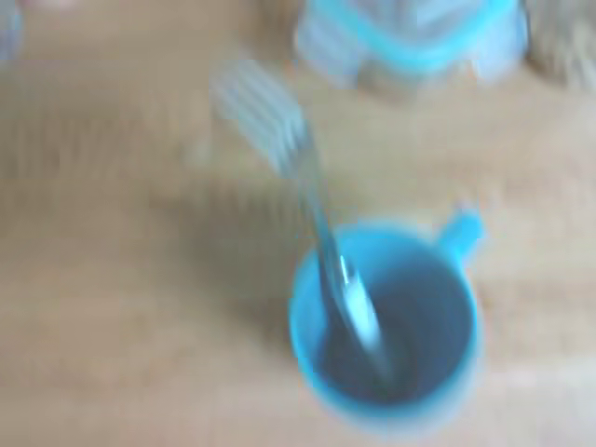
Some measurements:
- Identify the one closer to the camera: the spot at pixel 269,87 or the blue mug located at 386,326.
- The blue mug located at 386,326 is closest.
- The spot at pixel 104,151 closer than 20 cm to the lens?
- no
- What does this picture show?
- A blurry view from above shows a metal fork standing in a blue mug on a wooden surface, with part of a blue-rimmed container at the top.
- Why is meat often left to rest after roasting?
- Resting lets the juices redistribute so the meat stays moist when it is cut.
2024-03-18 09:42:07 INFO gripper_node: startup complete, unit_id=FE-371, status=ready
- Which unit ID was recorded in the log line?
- The unit ID recorded was FE-371.
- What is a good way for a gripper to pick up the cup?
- Grasp it by the handle
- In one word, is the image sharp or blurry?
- Blurry
